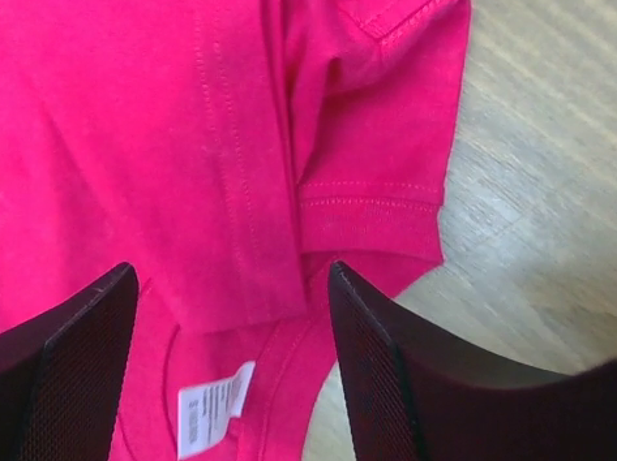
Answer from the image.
The left-right offset of the short sleeve near x=377, y=126 with respect to the end effector is five centimetres to the right.
Right now, the white tag near x=210, y=406 is seven centimetres from the gripper tips.
The approach depth from the fingertips to the short sleeve near x=377, y=126 is about six centimetres.
